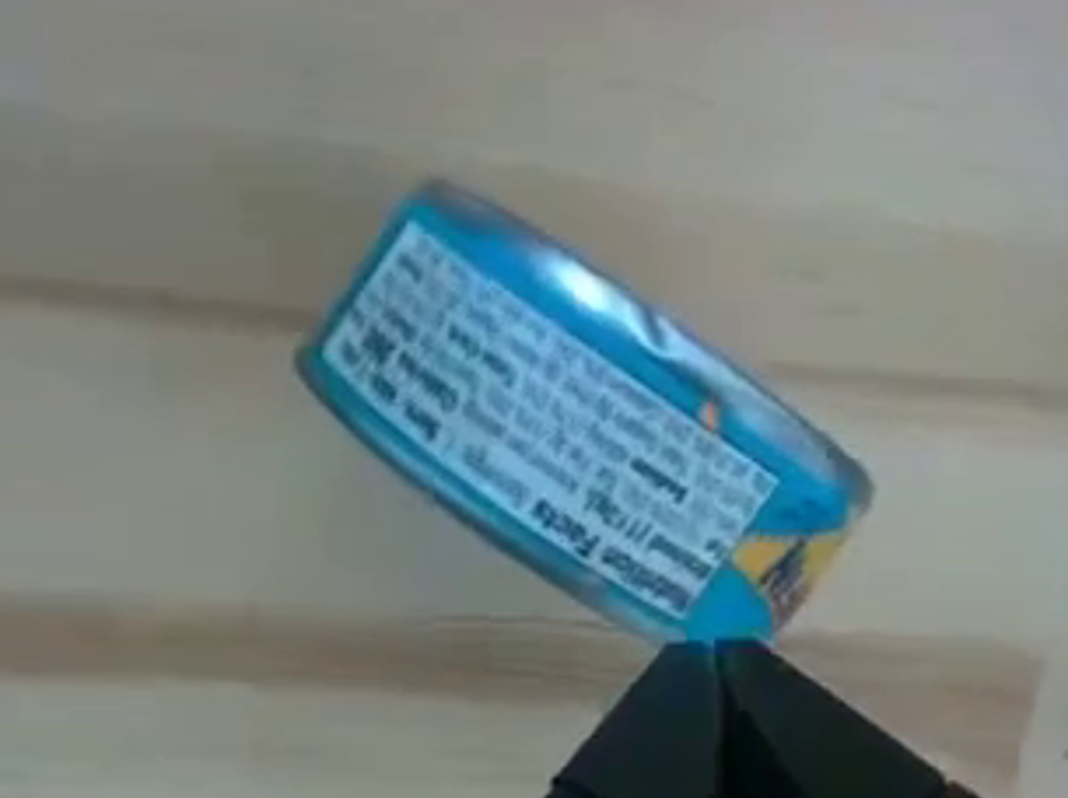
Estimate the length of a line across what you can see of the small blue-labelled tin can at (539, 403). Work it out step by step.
Actual size ≈ 7.0 cm
Opposite edges: (352, 278), (809, 583)
Size in pixels = √((809 − 352)² + (583 − 278)²) = 549 px
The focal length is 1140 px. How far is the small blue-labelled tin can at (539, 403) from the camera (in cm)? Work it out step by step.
Depth = focal length × actual size ÷ size in pixels = 1140 × 7.0 ÷ 549 = 14.5 cm
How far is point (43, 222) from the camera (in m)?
0.192
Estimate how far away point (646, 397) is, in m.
0.134
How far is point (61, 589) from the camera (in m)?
0.210
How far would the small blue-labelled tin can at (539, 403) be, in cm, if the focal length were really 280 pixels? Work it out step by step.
Depth = focal length × actual size ÷ size in pixels = 280 × 7.0 ÷ 549 = 3.6 cm
